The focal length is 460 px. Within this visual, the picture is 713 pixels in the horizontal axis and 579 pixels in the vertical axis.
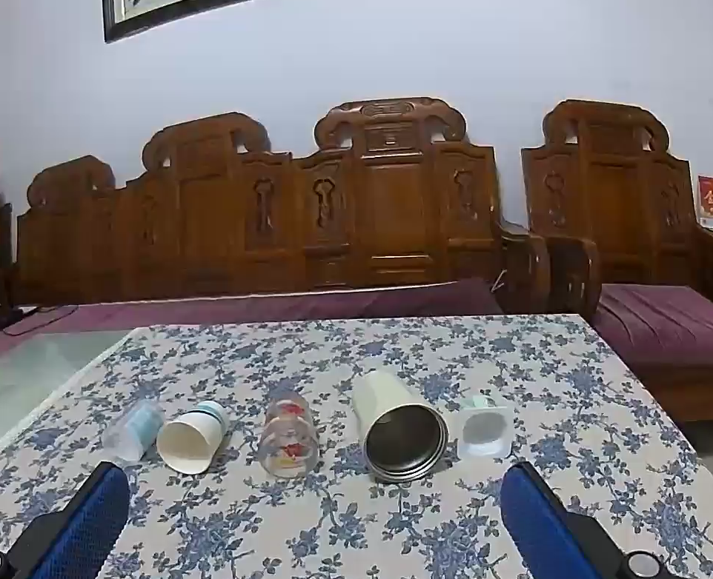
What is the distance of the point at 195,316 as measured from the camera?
138.6cm

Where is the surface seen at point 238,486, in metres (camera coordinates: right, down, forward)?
(-0.127, 0.214, 0.452)

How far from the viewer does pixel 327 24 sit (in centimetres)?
148.0

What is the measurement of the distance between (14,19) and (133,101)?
3.385 ft

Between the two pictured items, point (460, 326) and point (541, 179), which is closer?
point (460, 326)

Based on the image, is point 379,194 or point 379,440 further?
point 379,194

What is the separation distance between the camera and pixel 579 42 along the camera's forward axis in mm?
1367

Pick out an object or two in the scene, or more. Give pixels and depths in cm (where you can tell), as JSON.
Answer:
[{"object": "clear plastic cup", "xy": [134, 429]}, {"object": "small white cup", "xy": [483, 429], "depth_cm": 47.2}, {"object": "white paper cup", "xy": [190, 440], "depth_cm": 46.9}, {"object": "cream steel-lined tumbler", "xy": [399, 426], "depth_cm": 46.0}]

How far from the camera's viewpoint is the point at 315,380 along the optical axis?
68.9 cm

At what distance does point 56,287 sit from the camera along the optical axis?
174.4cm

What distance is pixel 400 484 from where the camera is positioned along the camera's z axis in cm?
44.6

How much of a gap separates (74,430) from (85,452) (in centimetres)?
6.8

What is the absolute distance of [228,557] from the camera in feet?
1.148

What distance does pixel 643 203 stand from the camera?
1.401 meters

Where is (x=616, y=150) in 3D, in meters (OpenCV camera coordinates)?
(0.941, -0.521, 1.408)

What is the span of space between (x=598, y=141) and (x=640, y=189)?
9.03 inches

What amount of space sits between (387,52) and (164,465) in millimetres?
1501

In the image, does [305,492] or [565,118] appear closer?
[305,492]
